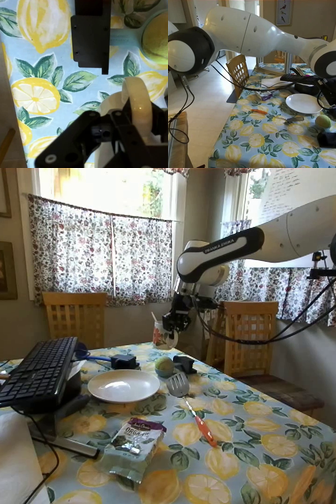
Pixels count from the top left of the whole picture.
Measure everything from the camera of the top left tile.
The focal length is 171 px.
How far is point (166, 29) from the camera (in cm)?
19.8
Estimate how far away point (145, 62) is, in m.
0.28
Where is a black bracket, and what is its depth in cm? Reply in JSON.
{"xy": [91, 42], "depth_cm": 20.9}
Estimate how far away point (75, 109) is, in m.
0.32
